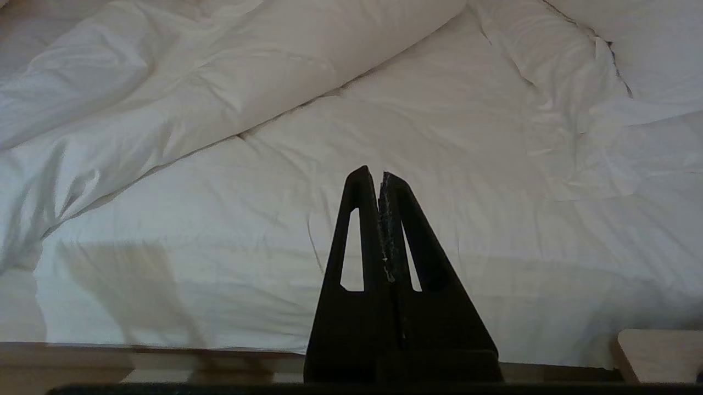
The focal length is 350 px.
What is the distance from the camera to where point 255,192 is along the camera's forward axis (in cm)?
45.0

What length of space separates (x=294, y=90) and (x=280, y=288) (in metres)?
0.31

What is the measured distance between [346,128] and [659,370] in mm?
467

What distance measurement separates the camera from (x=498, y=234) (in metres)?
0.41

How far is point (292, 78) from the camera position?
550 mm

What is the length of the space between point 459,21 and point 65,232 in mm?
853

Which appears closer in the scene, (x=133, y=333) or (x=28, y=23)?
(x=133, y=333)

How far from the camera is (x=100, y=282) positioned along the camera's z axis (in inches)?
18.22

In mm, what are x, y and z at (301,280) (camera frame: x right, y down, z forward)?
(-60, 97, 425)

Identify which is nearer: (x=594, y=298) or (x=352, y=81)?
(x=594, y=298)

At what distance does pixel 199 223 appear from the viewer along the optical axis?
43.3 cm

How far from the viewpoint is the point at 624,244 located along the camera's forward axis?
0.41 meters

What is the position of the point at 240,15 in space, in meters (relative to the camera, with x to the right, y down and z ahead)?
(-0.208, -0.345, 0.661)

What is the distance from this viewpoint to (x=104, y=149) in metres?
0.42

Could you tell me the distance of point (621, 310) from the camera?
40.8 centimetres

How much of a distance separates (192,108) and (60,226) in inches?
8.56

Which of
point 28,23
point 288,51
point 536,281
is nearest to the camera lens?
point 536,281
